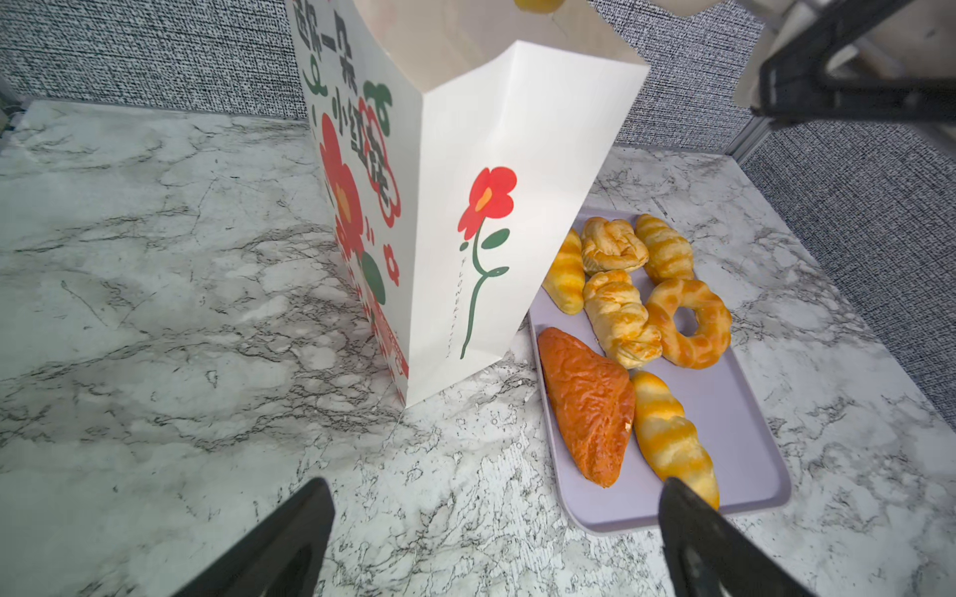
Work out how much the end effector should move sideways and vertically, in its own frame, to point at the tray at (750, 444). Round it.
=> 29 centimeters right, 21 centimeters down
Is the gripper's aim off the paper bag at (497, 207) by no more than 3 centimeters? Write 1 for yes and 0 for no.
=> 0
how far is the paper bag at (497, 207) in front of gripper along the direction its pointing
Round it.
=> 10 centimeters
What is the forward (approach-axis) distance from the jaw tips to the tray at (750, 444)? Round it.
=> 21 centimeters
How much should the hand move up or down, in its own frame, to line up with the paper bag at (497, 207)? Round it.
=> 6 centimeters up
